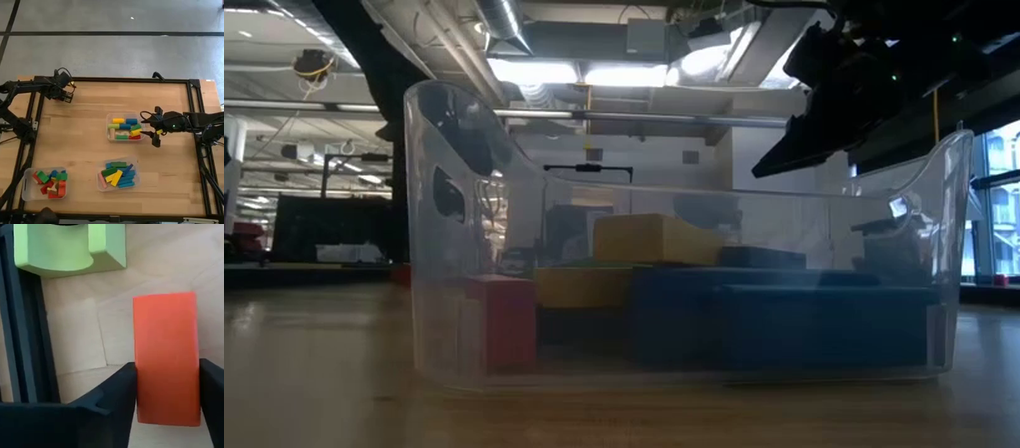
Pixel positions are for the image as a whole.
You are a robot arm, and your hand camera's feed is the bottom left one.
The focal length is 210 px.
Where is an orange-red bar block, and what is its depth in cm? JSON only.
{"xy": [166, 355], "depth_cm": 9.5}
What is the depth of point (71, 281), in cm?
15.3
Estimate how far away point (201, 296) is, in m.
0.125
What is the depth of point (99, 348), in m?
0.146
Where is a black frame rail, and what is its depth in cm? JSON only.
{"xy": [21, 331], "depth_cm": 14.0}
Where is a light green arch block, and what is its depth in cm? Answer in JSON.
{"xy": [70, 244], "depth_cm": 13.3}
